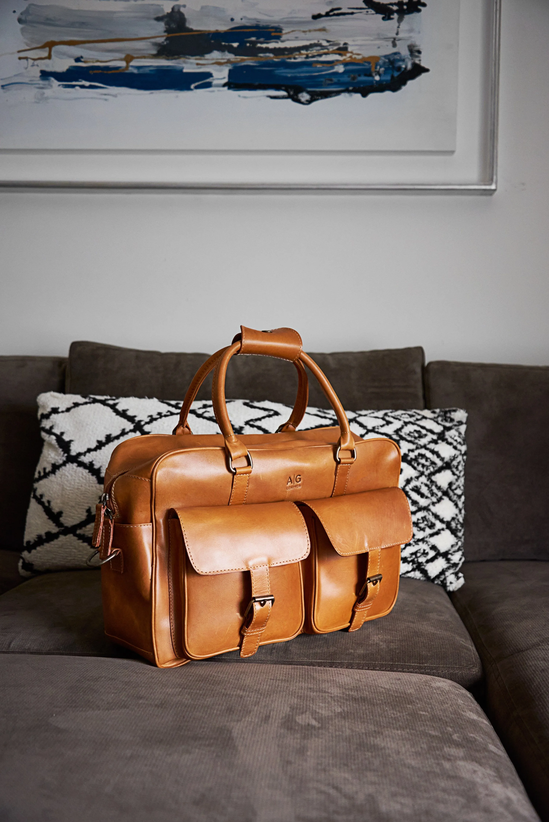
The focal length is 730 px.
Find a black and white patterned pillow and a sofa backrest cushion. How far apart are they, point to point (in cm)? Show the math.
Black and white patterned pillow: at (131, 417), depth ≈ 110.9 cm
Sofa backrest cushion: at (251, 376), depth ≈ 125.8 cm
Offset in the image plane ≈ 18.9 cm
Depth offset = 125.8 − 110.9 = 14.9 cm
Distance = √(offset in the image plane² + depth offset²) = √(18.9² + 14.9²) = 24.1 cm
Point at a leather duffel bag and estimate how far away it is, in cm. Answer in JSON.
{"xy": [247, 526], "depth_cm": 82.1}
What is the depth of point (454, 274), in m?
1.451
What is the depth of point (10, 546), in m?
1.196
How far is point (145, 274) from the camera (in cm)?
146.6
